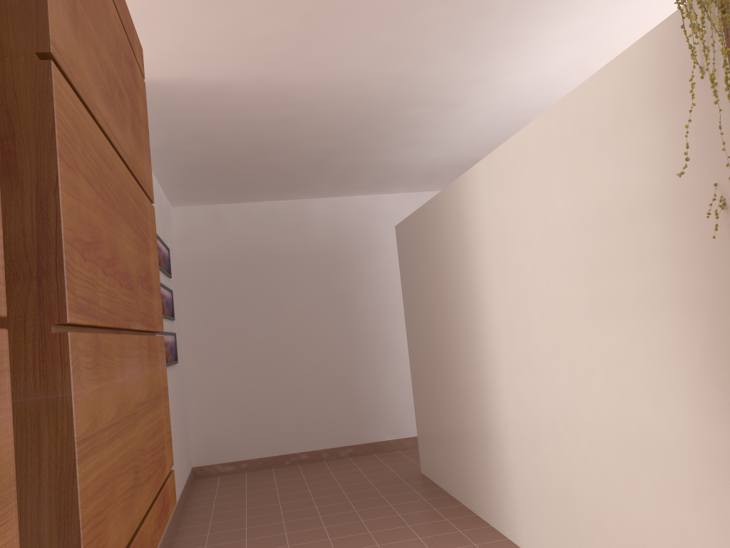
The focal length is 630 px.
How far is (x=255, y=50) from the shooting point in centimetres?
288

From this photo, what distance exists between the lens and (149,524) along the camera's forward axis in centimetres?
119

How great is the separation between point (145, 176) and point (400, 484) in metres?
3.76

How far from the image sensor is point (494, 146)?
496 centimetres

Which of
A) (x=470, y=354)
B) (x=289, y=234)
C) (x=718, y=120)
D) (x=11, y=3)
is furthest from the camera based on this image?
(x=289, y=234)

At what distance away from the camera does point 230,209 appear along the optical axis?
6030mm

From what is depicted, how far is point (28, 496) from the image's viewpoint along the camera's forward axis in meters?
0.74

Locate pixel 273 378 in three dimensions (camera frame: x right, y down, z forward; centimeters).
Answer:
(-86, 98, 594)

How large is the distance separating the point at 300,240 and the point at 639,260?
434 centimetres

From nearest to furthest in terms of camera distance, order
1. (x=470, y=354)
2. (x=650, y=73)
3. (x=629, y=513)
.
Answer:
(x=650, y=73) → (x=629, y=513) → (x=470, y=354)

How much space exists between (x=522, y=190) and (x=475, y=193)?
0.57 metres

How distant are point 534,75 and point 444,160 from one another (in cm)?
171

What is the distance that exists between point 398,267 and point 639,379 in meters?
4.22

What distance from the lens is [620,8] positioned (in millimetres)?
2838

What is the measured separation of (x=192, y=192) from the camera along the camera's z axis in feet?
17.8

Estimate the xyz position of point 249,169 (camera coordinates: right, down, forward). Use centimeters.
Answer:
(-90, -81, 489)

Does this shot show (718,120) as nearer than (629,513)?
Yes

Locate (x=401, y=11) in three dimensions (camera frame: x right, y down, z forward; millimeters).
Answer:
(155, -1105, 2667)

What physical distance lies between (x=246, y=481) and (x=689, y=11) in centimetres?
485

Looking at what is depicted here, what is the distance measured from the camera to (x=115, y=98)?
1.22m

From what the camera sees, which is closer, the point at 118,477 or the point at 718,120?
the point at 118,477

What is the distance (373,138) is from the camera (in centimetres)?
442

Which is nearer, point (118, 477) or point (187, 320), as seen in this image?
point (118, 477)
